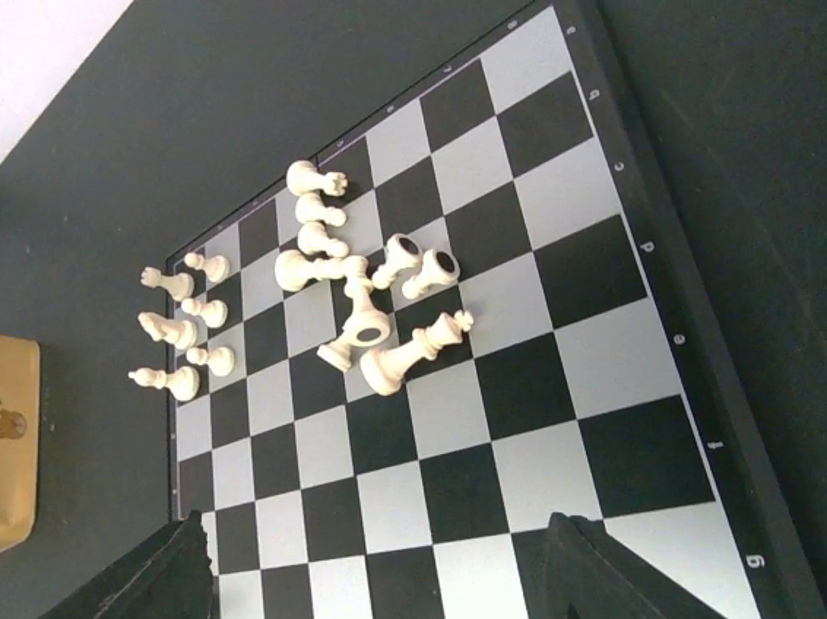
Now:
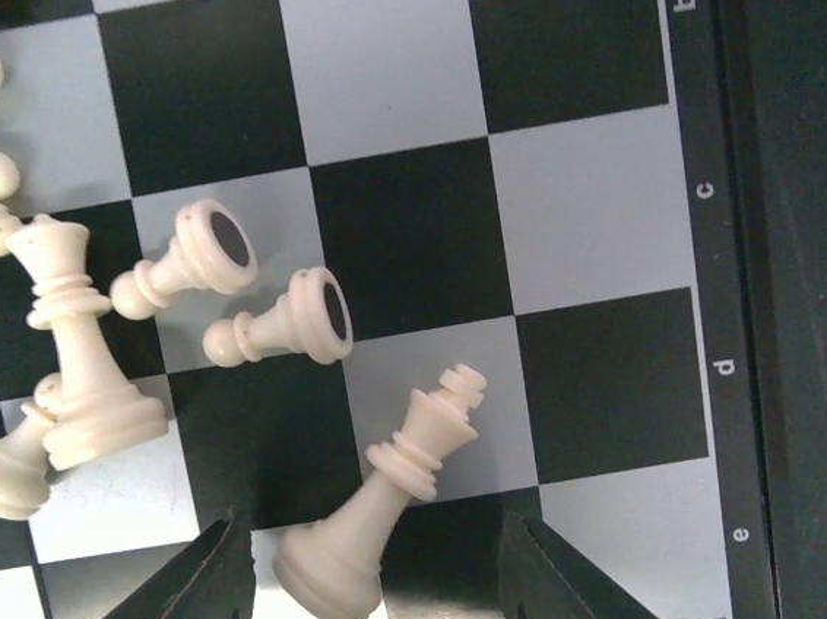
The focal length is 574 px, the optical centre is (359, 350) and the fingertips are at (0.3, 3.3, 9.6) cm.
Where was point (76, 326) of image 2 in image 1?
[359, 290]
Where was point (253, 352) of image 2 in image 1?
[422, 290]
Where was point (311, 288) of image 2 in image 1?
[431, 252]
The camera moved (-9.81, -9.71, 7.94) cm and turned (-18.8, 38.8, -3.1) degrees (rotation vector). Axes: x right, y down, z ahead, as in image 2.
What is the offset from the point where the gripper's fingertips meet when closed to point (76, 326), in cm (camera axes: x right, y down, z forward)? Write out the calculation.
In image 1: (359, 290)
Lens distortion: small
With the camera's turn undone = (359, 290) rotated by (18.8, -38.8, 3.1) degrees = (-124, 11)
Parallax in y = 11 - 326 = -315 px
Pixels from centre = 11 - 350 = -339 px
Depth = (focal length × move down - pixels from centre × move ahead) / parallax = (574 × (-9.71) - (-339) × 7.94) / (-315) = (-5573.54 - (-2691.66)) / (-315) = -2881.88 / (-315) = 9.1 cm
Right of the camera = (x - centre x) × depth / focal length = (76 - 359) × 9.1 / 574 = -4.5 cm
Down from the camera = (y - centre y) × depth / focal length = (326 - 350) × 9.1 / 574 = -0.4 cm
Offset = (right, down, depth) - fingertips = (-4.5, -0.4, 9.1) - (0.3, 3.3, 9.6) = (-4.8, -3.7, -0.5) cm
Between the fingers? no
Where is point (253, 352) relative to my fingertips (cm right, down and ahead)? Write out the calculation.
In image 1: (422, 290)
Lens distortion: small
With the camera's turn undone = (422, 290) rotated by (18.8, -38.8, 3.1) degrees = (-17, 36)
Parallax in y = 36 - 352 = -316 px
Pixels from centre = 36 - 350 = -314 px
Depth = (focal length × move down - pixels from centre × move ahead) / parallax = (574 × (-9.71) - (-314) × 7.94) / (-316) = (-5573.54 - (-2493.16)) / (-316) = -3080.38 / (-316) = 9.7 cm
Right of the camera = (x - centre x) × depth / focal length = (253 - 359) × 9.7 / 574 = -1.8 cm
Down from the camera = (y - centre y) × depth / focal length = (352 - 350) × 9.7 / 574 = 0.0 cm
Offset = (right, down, depth) - fingertips = (-1.8, 0.0, 9.7) - (0.3, 3.3, 9.6) = (-2.1, -3.3, 0.1) cm
Between the fingers? no
